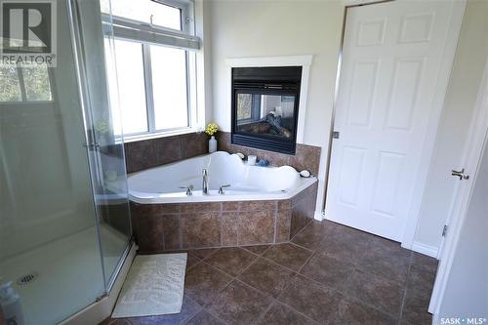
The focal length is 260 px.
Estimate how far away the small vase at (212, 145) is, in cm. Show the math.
Edges: (212, 135), (212, 152)
Real size ≈ 23.7 cm
Size in pixels = 152 − 135 = 17 px
Depth = focal length × real size / size in pixels = 260 × 23.7 / 17 = 362.5 cm
